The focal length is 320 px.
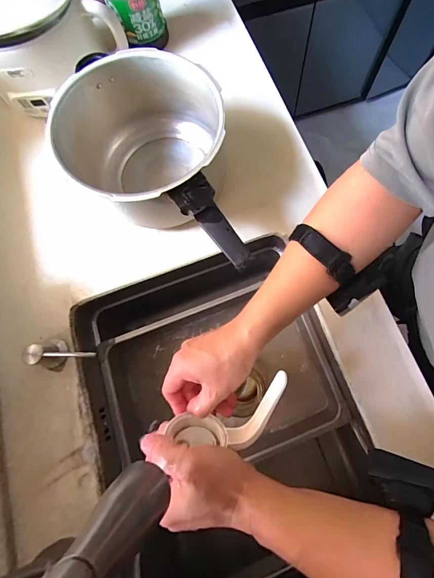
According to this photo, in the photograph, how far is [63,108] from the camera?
42.9 centimetres

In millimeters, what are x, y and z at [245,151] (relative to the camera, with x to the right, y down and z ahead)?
(53, -248, 521)

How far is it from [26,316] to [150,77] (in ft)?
1.38

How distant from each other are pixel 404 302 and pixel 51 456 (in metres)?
0.58

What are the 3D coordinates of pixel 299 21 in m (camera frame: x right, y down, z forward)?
(0.278, -0.905, 0.898)

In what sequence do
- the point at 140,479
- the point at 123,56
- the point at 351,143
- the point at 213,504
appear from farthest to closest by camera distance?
the point at 351,143, the point at 123,56, the point at 213,504, the point at 140,479

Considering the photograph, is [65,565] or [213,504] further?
[213,504]

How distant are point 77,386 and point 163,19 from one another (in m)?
0.67

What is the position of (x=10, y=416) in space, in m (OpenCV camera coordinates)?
(-0.287, 0.167, 0.528)

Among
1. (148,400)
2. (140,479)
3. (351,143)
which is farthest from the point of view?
(351,143)

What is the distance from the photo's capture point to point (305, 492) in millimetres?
329

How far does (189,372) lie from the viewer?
14.50 inches

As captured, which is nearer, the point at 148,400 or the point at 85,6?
the point at 85,6

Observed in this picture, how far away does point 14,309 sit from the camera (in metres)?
0.55

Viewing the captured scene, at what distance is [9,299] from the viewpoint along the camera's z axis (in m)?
0.55

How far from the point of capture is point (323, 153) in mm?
1354

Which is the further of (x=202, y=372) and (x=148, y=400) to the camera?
(x=148, y=400)

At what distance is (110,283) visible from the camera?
541 mm

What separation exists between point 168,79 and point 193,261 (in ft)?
0.96

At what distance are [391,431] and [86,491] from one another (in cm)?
42.2

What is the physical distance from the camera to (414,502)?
29.4 cm

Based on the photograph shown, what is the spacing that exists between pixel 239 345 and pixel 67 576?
199mm

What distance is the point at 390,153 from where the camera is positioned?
257 mm
